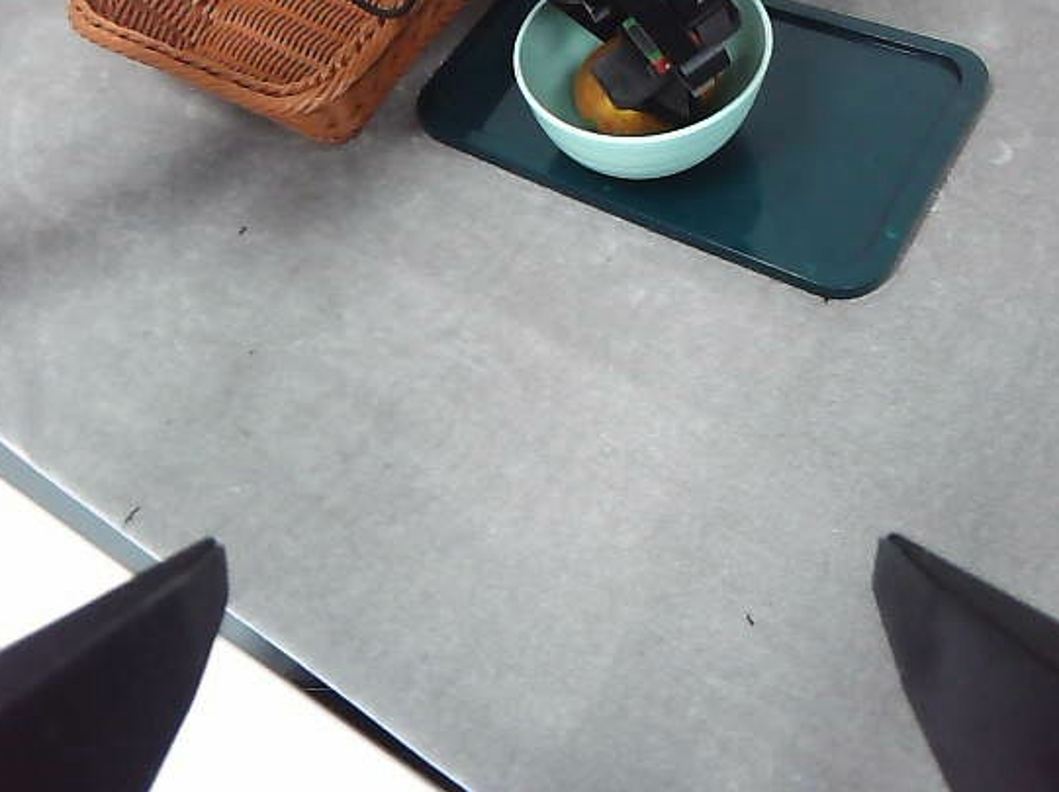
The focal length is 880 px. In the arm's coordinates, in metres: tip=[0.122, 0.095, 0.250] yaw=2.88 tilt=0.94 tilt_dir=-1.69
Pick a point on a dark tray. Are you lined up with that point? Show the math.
Dark tray: pixel (819, 190)
Where the gripper would land if it went straight down: (673, 770)
Offset right in the picture ≈ 0.088 m
Offset up in the picture ≈ 0.252 m
Picture right, in the arm's axes = (cos(yaw), sin(yaw)) = (cos(2.88), sin(2.88)) = (-0.966, 0.259)
Picture up, in the arm's axes = (-sin(yaw), cos(yaw)) = (-0.259, -0.966)
Move = offset right * picture right + offset up * picture up = 0.088 * (-0.966, 0.259) + 0.252 * (-0.259, -0.966) = (-0.150, -0.221) m
Goal = tip + move = (0.122, 0.095) + (-0.150, -0.221) = (-0.028, -0.126) m
Distance to move = sqrt((-0.150)^2 + (-0.221)^2) = 0.267 m
Lined up (within 0.02 m)? 0.267 >= 0.02, so no
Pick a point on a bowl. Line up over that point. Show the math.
Bowl: pixel (549, 51)
Where the gripper would land if it went straight down: (673, 770)
Offset right in the picture ≈ -0.035 m
Offset up in the picture ≈ 0.318 m
Picture right, in the arm's axes = (cos(yaw), sin(yaw)) = (cos(2.88), sin(2.88)) = (-0.966, 0.259)
Picture up, in the arm's axes = (-sin(yaw), cos(yaw)) = (-0.259, -0.966)
Move = offset right * picture right + offset up * picture up = -0.035 * (-0.966, 0.259) + 0.318 * (-0.259, -0.966) = (-0.049, -0.316) m
Goal = tip + move = (0.122, 0.095) + (-0.049, -0.316) = (0.073, -0.221) m
Distance to move = sqrt((-0.049)^2 + (-0.316)^2) = 0.320 m
Already lined up (within 0.02 m)? 0.320 >= 0.02, so no
